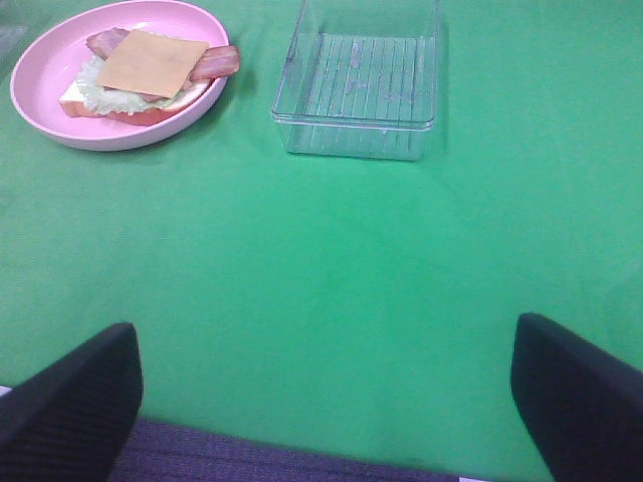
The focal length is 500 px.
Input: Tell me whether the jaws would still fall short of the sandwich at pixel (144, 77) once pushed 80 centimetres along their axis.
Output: no
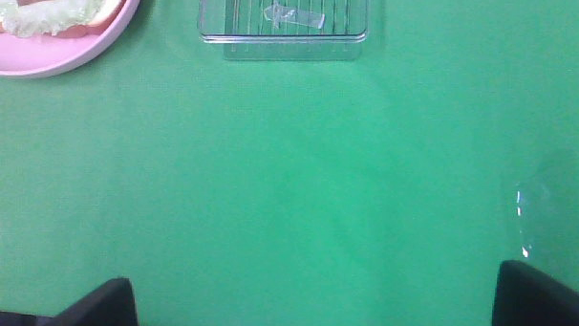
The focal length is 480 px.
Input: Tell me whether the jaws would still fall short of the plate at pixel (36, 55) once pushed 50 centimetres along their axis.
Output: no
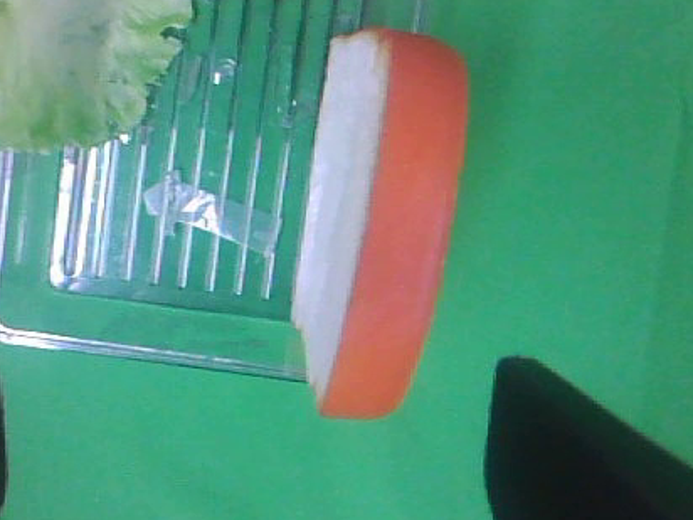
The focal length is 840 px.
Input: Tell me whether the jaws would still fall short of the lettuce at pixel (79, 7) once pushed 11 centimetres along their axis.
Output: yes
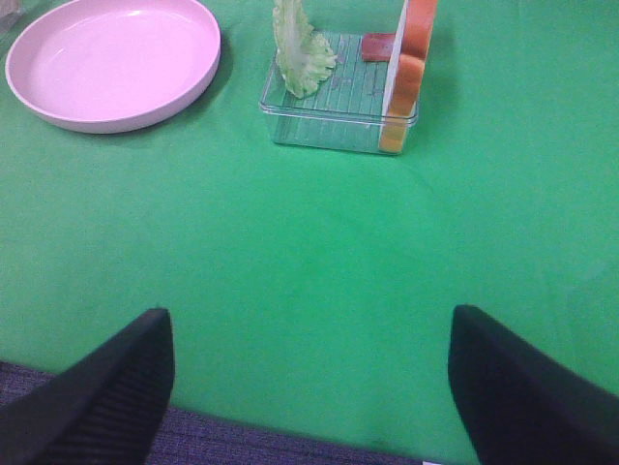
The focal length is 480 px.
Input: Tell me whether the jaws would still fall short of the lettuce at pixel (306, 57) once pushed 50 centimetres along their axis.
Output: no
